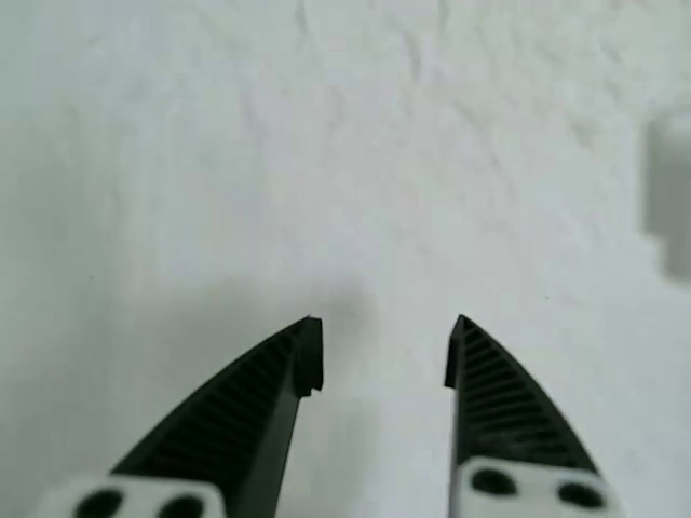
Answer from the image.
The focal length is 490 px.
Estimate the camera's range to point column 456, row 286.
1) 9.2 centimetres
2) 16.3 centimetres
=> 2) 16.3 centimetres
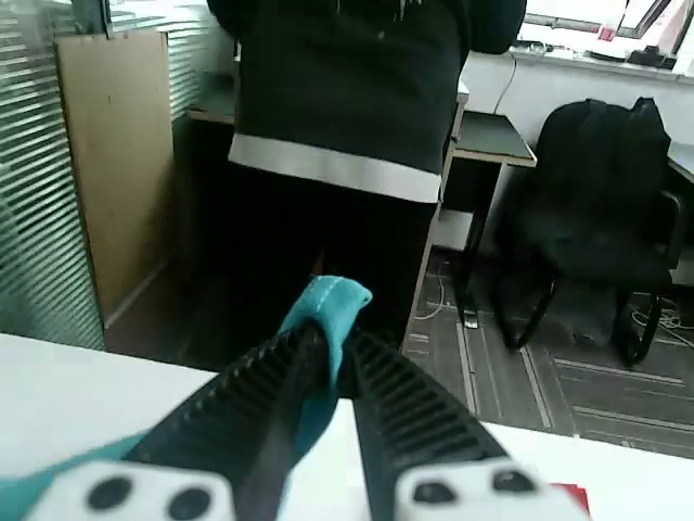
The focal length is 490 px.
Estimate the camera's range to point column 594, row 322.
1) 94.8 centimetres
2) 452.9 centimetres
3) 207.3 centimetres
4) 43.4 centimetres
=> 3) 207.3 centimetres
